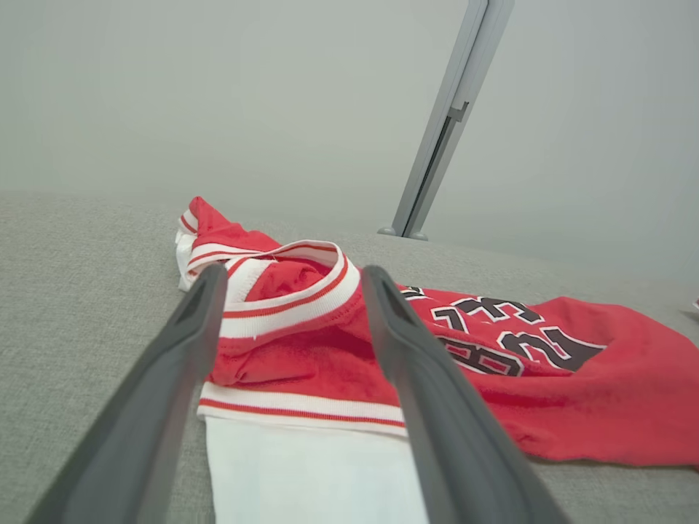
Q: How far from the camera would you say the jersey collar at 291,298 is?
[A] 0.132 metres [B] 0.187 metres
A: [B]
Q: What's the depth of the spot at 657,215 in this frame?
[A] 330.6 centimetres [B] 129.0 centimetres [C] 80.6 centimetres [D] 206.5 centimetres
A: [C]
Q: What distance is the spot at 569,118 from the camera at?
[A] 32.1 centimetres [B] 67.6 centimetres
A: [B]
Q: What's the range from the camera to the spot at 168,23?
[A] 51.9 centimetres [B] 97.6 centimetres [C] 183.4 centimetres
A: [A]
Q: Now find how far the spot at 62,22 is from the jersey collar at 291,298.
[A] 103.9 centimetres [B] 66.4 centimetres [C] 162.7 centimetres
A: [B]
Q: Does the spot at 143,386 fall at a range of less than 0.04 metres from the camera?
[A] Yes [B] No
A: [B]
